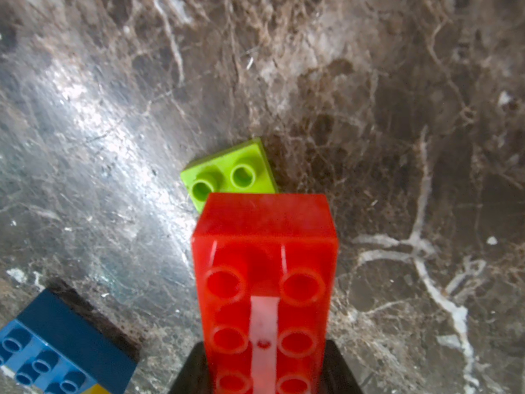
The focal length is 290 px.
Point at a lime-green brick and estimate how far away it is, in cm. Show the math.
Pixel: (236, 171)
Edge pixels: (189, 193), (269, 164)
Size in the image = √((269 - 189)² + (193 - 164)²) = 85 px
Actual size ≈ 3.2 cm
Depth = focal length × actual size / size in the image = 290 × 3.2 / 85 = 10.9 cm
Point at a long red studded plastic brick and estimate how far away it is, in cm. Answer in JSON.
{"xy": [264, 240], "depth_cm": 6.2}
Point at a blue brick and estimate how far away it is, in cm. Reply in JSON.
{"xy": [61, 356], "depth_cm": 13.8}
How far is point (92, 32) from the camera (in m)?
0.098
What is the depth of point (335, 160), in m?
0.111
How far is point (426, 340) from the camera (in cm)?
14.5
